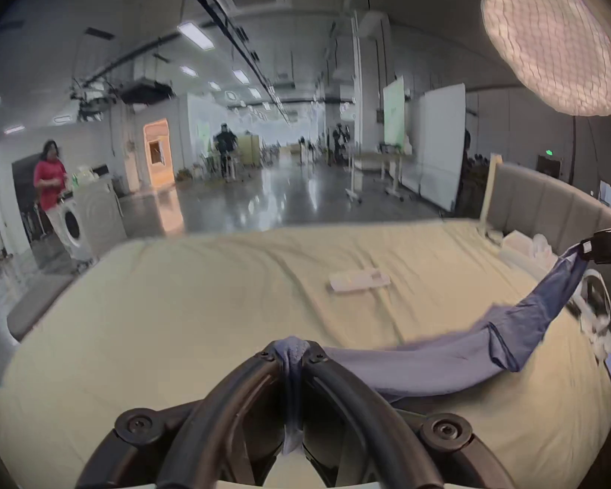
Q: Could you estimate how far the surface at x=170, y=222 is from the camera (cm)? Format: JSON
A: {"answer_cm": 263.2}
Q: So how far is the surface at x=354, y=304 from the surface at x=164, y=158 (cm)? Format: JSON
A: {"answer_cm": 746.5}
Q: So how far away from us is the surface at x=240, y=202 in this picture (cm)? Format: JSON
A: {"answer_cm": 324.6}
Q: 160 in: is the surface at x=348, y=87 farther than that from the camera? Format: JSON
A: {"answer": true}
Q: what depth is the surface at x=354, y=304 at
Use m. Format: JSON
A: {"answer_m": 0.433}
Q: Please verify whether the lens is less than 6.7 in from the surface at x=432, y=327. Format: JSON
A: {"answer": false}
